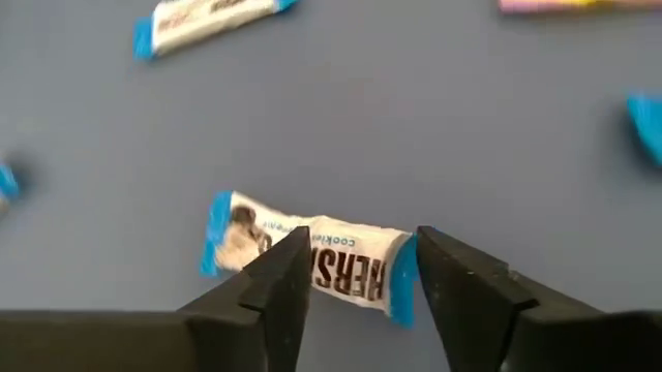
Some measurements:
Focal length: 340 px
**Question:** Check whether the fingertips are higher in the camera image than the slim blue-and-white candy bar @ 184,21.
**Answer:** no

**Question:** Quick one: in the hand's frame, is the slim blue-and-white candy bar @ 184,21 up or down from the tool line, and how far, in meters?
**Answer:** up: 0.080 meters

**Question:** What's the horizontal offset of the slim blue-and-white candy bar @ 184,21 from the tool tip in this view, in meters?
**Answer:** left: 0.092 meters

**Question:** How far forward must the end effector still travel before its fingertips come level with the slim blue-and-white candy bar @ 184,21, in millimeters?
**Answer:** 105 millimeters

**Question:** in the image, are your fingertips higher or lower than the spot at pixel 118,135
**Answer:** lower

